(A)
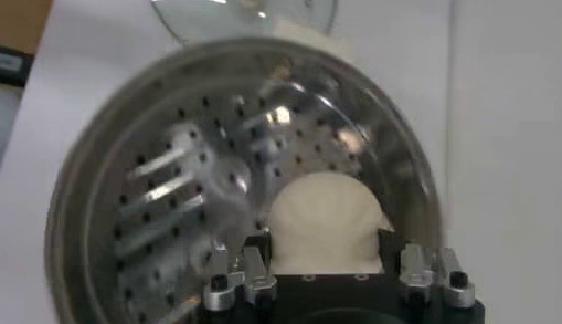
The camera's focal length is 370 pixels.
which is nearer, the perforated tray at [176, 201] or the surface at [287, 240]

The surface at [287, 240]

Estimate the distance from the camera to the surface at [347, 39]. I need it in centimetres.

About 57.0 centimetres

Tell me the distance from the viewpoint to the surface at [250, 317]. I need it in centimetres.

About 14.4 centimetres

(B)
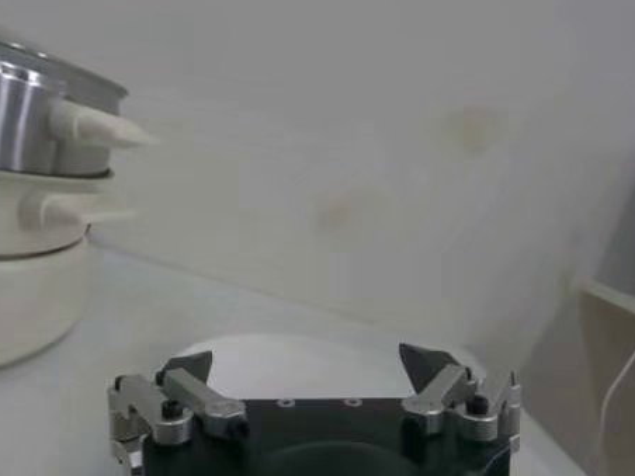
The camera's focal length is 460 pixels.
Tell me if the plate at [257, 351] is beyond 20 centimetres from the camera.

Yes

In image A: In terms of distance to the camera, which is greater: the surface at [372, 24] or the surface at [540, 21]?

The surface at [372, 24]

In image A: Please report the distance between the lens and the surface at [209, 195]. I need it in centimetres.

About 33.7 centimetres

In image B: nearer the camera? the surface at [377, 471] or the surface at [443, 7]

The surface at [377, 471]

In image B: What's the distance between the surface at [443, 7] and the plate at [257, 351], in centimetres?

About 53.0 centimetres

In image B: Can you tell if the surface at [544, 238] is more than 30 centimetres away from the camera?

Yes

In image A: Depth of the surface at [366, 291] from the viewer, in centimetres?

About 15.3 centimetres

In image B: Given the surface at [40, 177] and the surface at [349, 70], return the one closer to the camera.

The surface at [40, 177]

